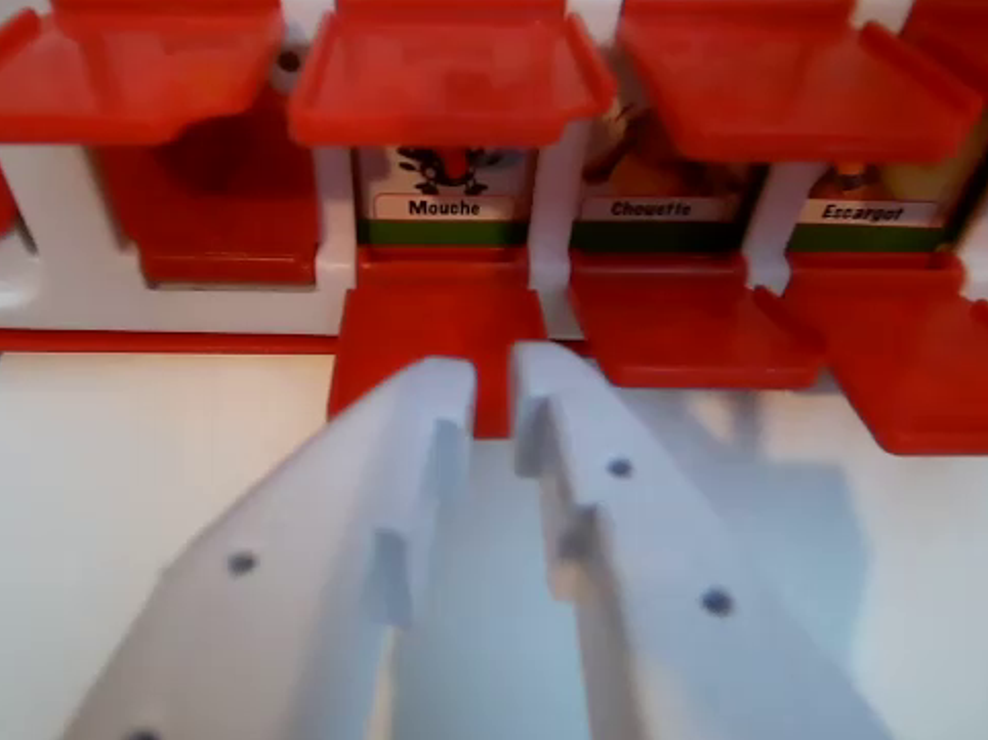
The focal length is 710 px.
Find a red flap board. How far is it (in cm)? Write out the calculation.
Position in the image: (759, 70)
Edges: (638, 69), (939, 69)
Size in the image = 939 - 638 = 301 px
Actual size ~ 2.7 cm
Depth = focal length * actual size / size in the image = 710 * 2.7 / 301 = 6.4 cm
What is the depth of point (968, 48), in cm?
7.0
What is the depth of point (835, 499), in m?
0.123
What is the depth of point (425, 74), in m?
0.064
